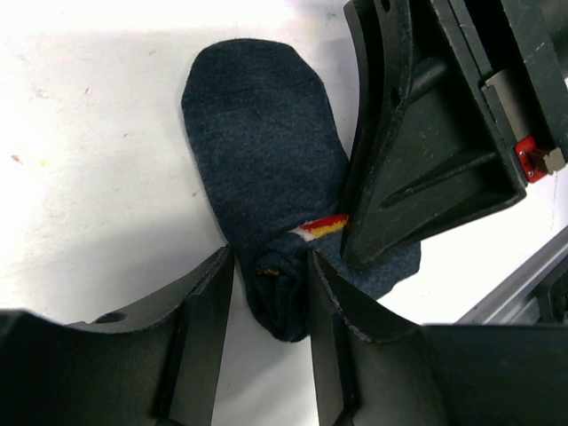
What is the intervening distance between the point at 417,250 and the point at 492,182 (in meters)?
0.047

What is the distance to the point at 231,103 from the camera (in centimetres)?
15.4

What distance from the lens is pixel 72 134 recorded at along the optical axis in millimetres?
124

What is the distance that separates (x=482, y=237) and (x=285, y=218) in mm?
196

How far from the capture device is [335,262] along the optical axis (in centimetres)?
15.5

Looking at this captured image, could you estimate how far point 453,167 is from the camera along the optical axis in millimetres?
140

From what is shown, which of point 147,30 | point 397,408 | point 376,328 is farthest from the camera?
point 147,30

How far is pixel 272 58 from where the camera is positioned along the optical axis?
16.6cm

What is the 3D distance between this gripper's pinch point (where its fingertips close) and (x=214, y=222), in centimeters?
2.8

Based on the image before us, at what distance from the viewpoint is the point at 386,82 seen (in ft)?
0.434

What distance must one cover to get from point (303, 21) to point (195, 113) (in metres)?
0.087

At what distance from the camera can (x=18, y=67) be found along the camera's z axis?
0.381 feet

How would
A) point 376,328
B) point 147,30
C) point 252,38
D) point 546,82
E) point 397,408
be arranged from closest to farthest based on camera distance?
point 397,408
point 376,328
point 546,82
point 147,30
point 252,38

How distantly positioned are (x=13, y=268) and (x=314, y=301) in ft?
0.324

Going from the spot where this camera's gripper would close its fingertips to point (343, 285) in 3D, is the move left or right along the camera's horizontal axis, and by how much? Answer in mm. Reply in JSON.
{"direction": "right", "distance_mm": 24}

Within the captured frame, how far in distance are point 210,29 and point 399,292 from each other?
18.0 cm

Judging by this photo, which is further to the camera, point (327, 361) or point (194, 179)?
point (194, 179)

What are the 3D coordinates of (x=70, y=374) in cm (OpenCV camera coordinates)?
(-2.6, 2.0, 4.2)

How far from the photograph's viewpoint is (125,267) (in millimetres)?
132

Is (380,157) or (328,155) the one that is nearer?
(380,157)

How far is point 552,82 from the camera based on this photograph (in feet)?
0.382

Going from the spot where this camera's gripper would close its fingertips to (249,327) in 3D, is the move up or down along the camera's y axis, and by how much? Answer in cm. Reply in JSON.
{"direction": "down", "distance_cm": 3.4}

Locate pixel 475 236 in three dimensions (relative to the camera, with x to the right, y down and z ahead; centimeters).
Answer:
(15.0, 1.7, 26.9)

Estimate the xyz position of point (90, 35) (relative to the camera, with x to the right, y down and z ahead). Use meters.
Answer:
(-0.072, -0.067, 0.128)

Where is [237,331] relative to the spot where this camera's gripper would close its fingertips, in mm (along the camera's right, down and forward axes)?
(-14, 34, 6)

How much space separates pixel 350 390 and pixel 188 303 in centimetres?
4.4
